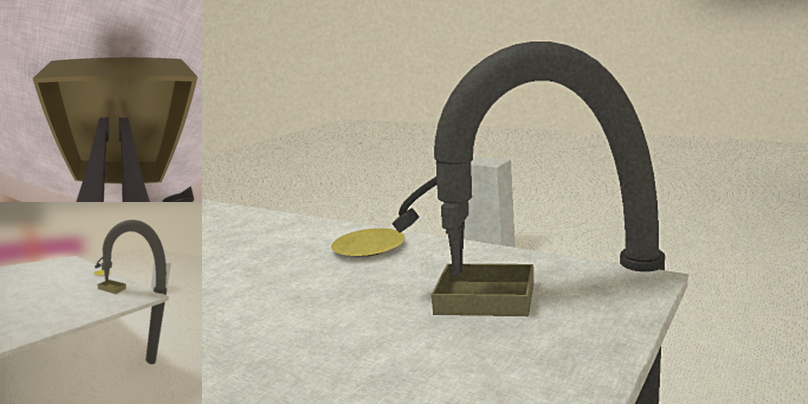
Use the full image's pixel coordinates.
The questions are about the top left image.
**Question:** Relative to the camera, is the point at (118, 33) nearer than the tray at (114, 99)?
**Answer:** Yes.

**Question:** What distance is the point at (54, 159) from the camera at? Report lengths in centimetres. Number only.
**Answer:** 25.7

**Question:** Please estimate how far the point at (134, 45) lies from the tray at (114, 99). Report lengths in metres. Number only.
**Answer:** 0.062

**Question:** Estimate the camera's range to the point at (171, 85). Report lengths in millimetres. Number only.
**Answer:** 146

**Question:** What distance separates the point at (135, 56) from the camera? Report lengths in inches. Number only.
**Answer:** 5.4

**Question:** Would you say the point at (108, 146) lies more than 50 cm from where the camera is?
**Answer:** No.

